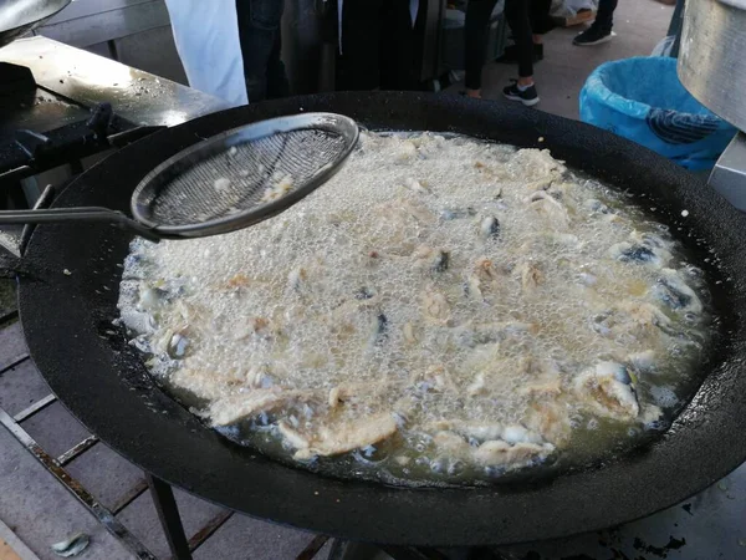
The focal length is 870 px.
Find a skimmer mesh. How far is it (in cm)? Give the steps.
Pixel: (243, 176)
Endpoints: (148, 210), (347, 141)
Apparent span = sqrt((347 - 148)**2 + (210 - 141)**2) = 211 px
True span ~ 21.0 cm
Distance from the camera = focal length * true span / apparent span = 870 * 21.0 / 211 = 86.6 cm
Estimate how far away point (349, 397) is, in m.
0.790
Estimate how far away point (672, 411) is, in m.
0.793
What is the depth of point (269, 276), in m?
0.887
